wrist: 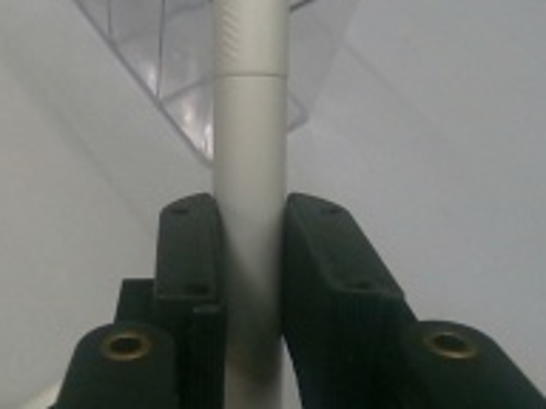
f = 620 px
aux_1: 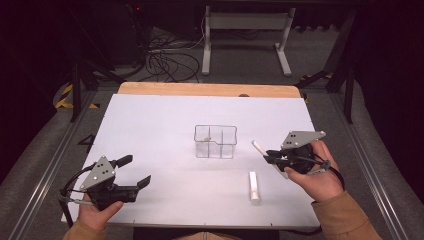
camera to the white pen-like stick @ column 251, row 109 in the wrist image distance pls ~8.5 cm
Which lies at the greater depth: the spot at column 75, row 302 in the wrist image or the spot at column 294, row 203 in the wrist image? the spot at column 75, row 302 in the wrist image
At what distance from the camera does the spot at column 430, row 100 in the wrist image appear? ~31.6 cm
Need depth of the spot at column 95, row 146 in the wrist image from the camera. ~26.3 cm
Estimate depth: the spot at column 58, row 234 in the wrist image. ~23.9 cm
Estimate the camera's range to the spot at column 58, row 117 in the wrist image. ~26.5 cm
